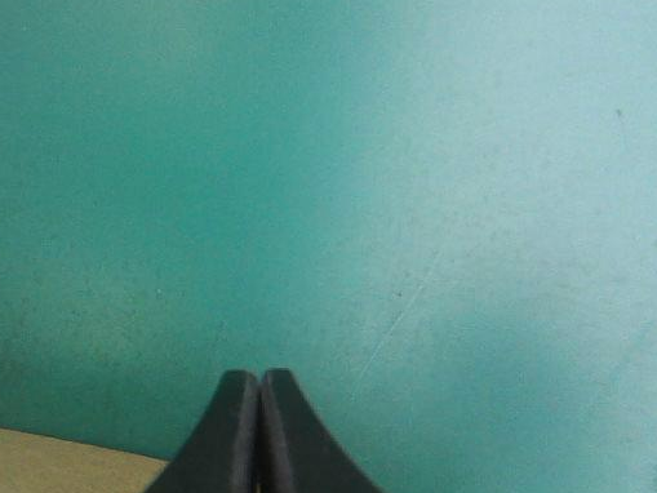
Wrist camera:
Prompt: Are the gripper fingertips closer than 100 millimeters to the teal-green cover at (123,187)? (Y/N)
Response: N.

